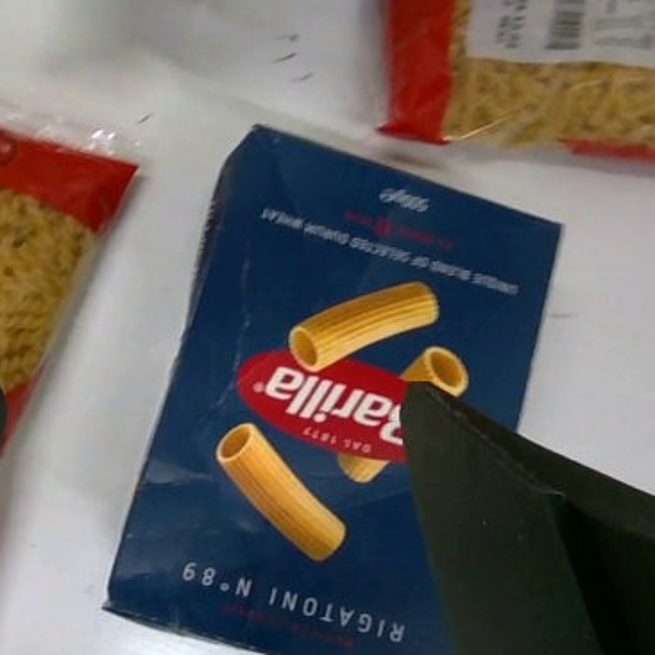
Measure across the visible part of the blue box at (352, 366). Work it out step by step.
Real span ≈ 19.4 cm
Opposite edges: (276, 653), (404, 174)
Span in pixels = √((404 - 276)² + (653 - 174)²) = 496 px
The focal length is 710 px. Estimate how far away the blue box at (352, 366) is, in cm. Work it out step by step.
Depth = focal length × real span / span in pixels = 710 × 19.4 / 496 = 27.8 cm
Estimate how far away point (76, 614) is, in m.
0.323
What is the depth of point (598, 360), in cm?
36.8
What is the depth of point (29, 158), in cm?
31.6
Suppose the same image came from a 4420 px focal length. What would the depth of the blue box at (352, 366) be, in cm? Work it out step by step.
Depth = focal length × real span / span in pixels = 4420 × 19.4 / 496 = 172.9 cm
